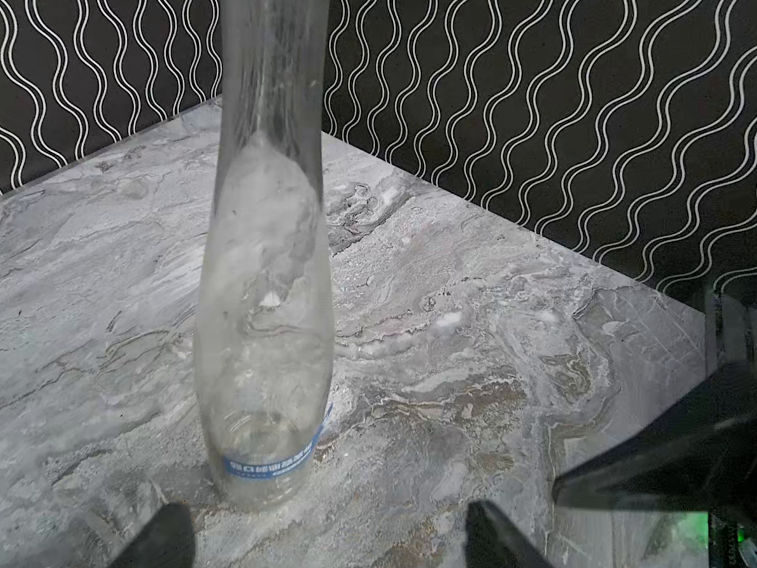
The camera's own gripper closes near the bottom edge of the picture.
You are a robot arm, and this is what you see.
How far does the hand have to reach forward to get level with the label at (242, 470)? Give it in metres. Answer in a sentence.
The forward distance from the fingertips along the gripper's axis to the label at (242, 470) is 0.108 metres.

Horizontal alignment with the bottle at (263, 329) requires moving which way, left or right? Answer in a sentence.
To center on the bottle at (263, 329), the arm must translate left.

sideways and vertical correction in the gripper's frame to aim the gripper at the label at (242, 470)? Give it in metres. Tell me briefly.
Shift 0.051 metres to the left and 0.106 metres down.

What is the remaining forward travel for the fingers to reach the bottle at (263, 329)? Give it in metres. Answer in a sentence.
The bottle at (263, 329) lies ahead of the gripper tips, along the gripper axis, by 0.087 metres.

